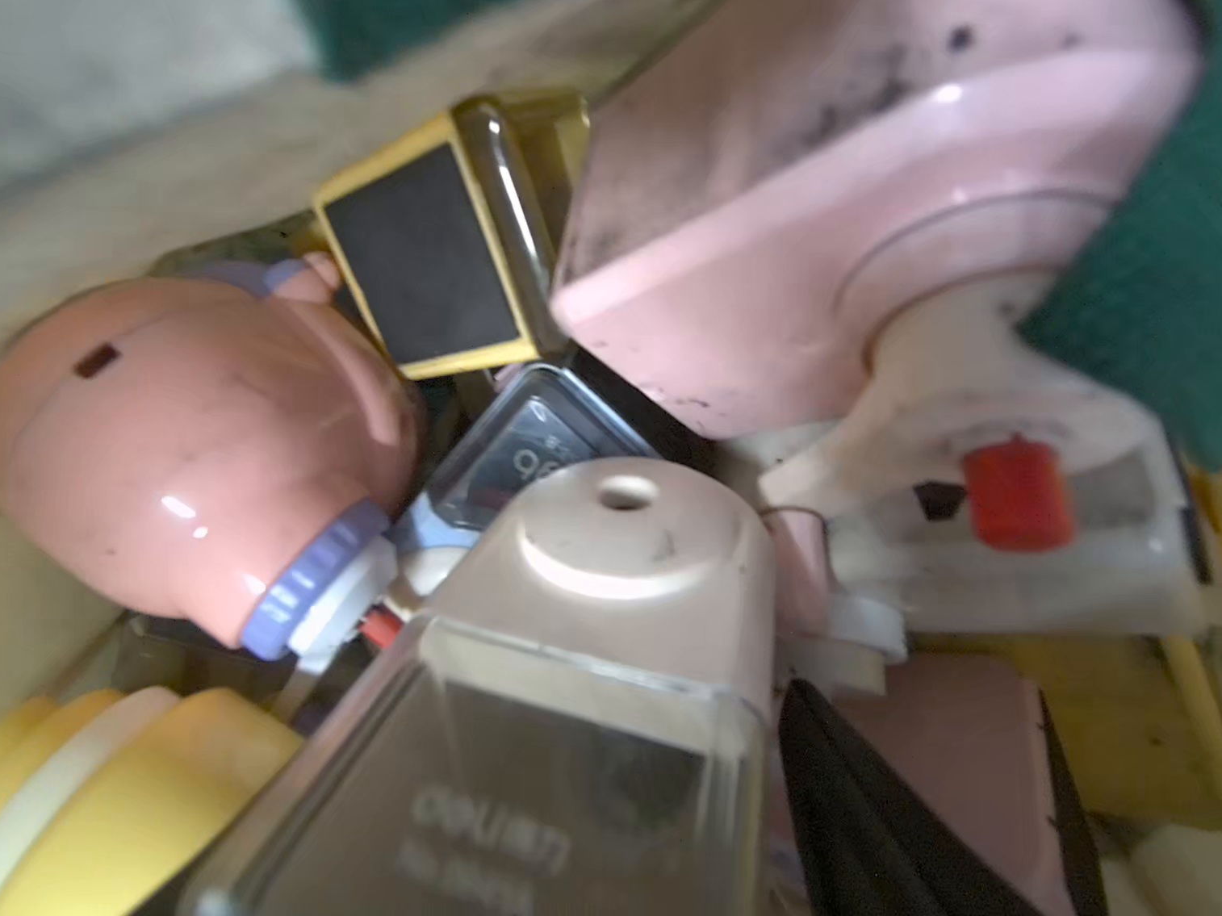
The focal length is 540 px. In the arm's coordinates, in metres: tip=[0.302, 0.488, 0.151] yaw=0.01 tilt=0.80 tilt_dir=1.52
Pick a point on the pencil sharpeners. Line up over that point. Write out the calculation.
Pencil sharpeners: at (625, 551)
Going straight down, the gripper lands at: (593, 729)
Offset right in the image ≈ 0.002 m
Offset up in the image ≈ 0.026 m
Image right, in the arm's axes = (cos(yaw), sin(yaw)) = (cos(0.01), sin(0.01)) = (1.000, 0.010)
Image up, in the arm's axes = (-sin(yaw), cos(yaw)) = (-0.010, 1.000)
Move = offset right × image right + offset up × image up = 0.002 × (1.000, 0.010) + 0.026 × (-0.010, 1.000) = (0.002, 0.026) m
New position = tip + move = (0.302, 0.488) + (0.002, 0.026) = (0.304, 0.514) m
Length of the move = √(0.002² + 0.026²) = 0.026 m
Lined up to begin with (within 0.02 m)? 0.026 ≥ 0.02, so no
